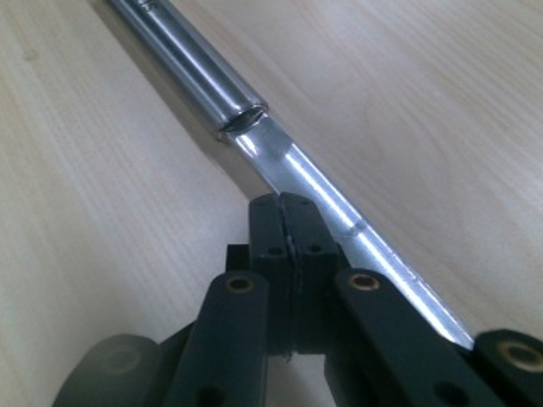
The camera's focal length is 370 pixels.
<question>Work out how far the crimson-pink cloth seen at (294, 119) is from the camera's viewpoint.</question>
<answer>No crimson-pink cloth in view, so I can't say.</answer>
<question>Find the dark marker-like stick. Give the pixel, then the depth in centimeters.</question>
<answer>I don't see any dark marker-like stick in this image.</answer>
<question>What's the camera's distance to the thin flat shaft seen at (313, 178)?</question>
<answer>The depth is 10.4 cm.</answer>
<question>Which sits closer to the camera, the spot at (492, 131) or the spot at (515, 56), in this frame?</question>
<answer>The spot at (492, 131) sits closer.</answer>
